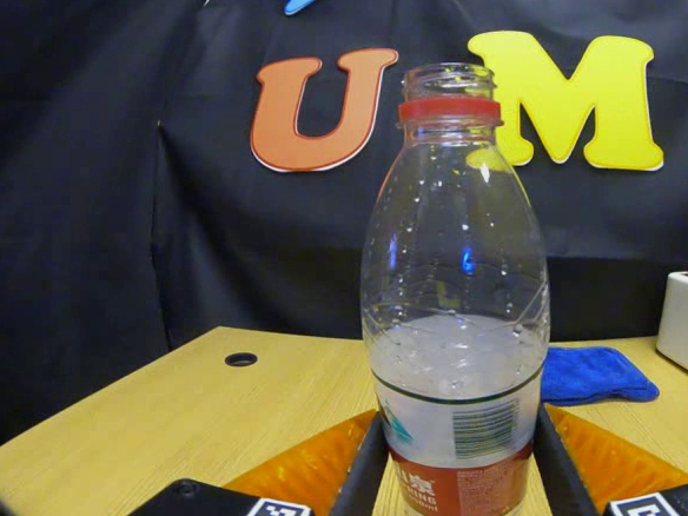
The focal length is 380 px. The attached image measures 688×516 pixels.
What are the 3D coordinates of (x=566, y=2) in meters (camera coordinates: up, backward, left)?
(0.543, -0.447, -0.348)

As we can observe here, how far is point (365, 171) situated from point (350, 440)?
549 mm

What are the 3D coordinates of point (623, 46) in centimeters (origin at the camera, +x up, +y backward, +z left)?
(42.4, -40.9, -43.0)

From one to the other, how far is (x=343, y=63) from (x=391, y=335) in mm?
698

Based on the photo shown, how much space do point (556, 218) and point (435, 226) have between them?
483 millimetres

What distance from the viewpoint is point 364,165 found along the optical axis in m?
0.62

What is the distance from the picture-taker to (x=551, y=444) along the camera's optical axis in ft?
0.32

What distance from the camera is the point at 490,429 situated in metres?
0.10

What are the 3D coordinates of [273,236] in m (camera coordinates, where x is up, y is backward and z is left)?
(0.044, -0.683, 0.130)

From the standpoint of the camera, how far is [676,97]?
15.00 inches

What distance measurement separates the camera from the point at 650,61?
0.39m

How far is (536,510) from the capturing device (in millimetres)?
196

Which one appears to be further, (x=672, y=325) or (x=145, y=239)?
(x=145, y=239)

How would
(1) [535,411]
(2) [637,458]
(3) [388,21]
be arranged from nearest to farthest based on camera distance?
(2) [637,458] → (1) [535,411] → (3) [388,21]

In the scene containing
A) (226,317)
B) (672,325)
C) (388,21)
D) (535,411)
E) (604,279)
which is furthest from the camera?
(226,317)

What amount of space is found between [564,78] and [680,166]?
0.25 metres

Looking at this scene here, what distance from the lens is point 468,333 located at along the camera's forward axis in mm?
92

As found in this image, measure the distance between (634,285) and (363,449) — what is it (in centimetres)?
55.2

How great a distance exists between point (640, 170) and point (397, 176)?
0.54 m

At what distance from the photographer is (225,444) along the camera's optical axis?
0.33 metres

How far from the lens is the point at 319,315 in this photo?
0.68 meters

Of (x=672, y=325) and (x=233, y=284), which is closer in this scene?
(x=672, y=325)

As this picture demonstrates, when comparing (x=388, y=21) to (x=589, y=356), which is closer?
(x=589, y=356)
